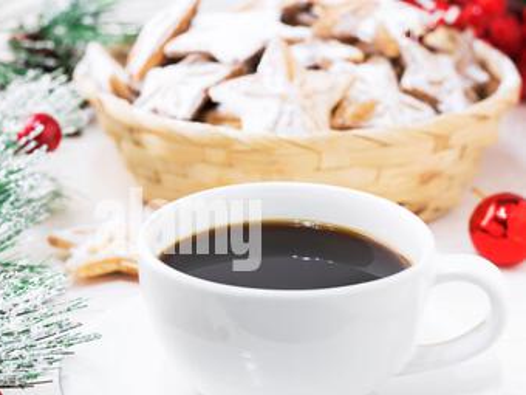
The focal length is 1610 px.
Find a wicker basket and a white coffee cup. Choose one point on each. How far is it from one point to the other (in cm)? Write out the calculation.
Wicker basket: pixel (316, 157), depth ≈ 67.5 cm
White coffee cup: pixel (303, 326), depth ≈ 51.5 cm
Offset across the image ≈ 6.6 cm
Depth offset = 67.5 − 51.5 = 16.0 cm
Distance = √(offset across the image² + depth offset²) = √(6.6² + 16.0²) = 17.3 cm
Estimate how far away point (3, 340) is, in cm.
54.6
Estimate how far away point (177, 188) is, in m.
0.714
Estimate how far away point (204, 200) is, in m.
0.574
